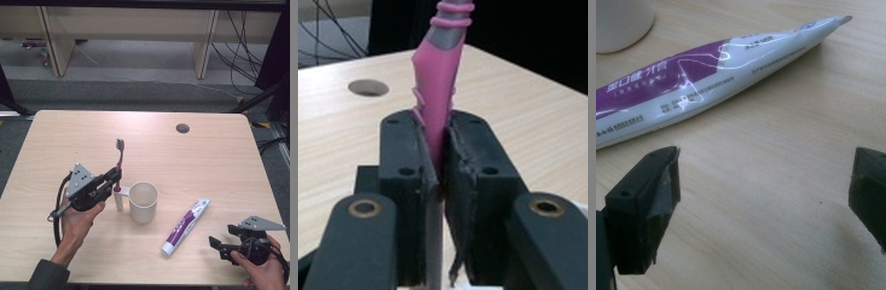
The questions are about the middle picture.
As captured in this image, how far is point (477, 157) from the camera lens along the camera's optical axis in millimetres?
84

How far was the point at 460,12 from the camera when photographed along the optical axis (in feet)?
0.278

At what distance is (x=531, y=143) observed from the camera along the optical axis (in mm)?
423

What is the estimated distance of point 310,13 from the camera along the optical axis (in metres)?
1.656

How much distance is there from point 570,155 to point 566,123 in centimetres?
7.2

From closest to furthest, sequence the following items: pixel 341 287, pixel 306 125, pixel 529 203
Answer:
1. pixel 341 287
2. pixel 529 203
3. pixel 306 125

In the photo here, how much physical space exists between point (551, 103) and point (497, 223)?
463 millimetres

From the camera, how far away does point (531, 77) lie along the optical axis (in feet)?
1.942

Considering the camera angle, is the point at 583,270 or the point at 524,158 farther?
the point at 524,158

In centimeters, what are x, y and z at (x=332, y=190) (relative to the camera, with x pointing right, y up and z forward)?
(-8.7, -3.5, 31.1)

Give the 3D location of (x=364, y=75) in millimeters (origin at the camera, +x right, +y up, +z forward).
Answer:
(-103, 90, 508)

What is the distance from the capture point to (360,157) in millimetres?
354

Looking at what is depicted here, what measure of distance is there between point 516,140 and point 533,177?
62 mm

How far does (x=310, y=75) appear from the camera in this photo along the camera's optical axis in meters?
0.483

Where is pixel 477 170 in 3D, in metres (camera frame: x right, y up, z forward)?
(0.006, -0.005, 0.079)

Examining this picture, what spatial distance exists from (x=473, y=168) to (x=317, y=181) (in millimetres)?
260

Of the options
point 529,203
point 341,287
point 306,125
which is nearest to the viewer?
point 341,287

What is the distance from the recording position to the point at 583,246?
2.55 inches

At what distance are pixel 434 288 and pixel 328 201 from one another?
8.61 inches

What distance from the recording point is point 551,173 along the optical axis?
383mm

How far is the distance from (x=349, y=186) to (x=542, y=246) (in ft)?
0.884
